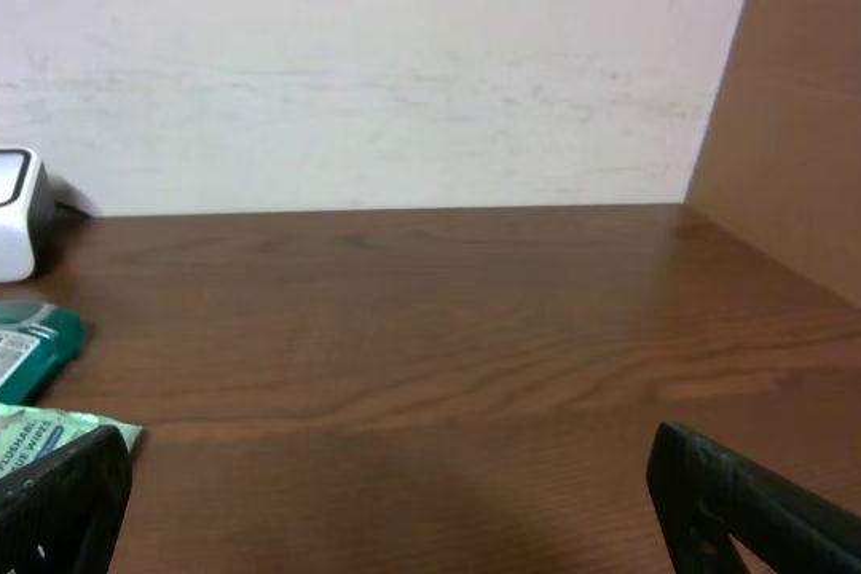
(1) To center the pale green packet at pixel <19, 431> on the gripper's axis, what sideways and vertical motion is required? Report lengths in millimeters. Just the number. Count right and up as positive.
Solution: [-190, -110]
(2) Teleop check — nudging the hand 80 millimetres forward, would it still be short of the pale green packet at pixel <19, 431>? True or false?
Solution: true
